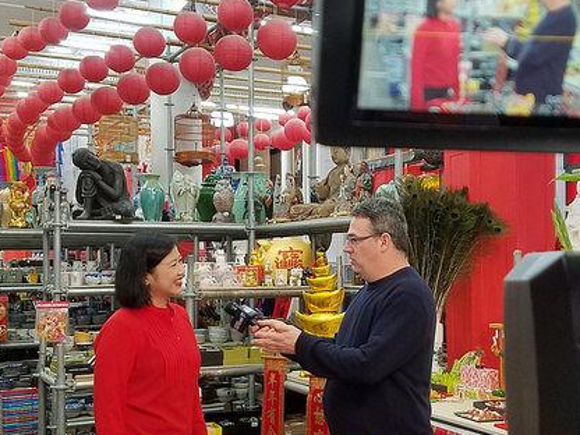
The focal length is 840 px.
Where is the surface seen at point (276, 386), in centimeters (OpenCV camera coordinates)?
(-6, 85, 426)

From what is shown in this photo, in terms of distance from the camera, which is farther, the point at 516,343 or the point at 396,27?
the point at 516,343

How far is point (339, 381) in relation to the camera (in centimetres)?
240

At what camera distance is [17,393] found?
6.14m

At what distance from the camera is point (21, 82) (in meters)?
13.9

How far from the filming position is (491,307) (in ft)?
11.6

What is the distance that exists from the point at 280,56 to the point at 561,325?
17.7ft

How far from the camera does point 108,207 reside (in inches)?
209

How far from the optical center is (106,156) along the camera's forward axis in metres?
8.80

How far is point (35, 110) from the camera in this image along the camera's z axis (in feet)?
28.6

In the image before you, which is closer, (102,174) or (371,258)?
(371,258)

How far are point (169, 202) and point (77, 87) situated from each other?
8.10 feet

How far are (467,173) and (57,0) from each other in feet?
25.0

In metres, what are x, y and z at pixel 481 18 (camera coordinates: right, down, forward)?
(0.10, -0.11, 0.45)

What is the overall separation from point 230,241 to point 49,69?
20.0ft

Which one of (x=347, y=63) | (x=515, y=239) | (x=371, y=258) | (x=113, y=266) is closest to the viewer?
(x=347, y=63)

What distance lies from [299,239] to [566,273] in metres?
4.56

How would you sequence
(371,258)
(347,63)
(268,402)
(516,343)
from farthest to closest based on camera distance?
(268,402) > (371,258) > (516,343) > (347,63)

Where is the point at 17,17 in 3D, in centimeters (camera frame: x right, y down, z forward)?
(-327, -242, 1064)

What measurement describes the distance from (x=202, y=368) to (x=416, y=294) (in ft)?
9.24

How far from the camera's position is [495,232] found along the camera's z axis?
11.3 feet

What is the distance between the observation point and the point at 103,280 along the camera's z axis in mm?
5228

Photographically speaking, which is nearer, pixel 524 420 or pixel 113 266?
pixel 524 420
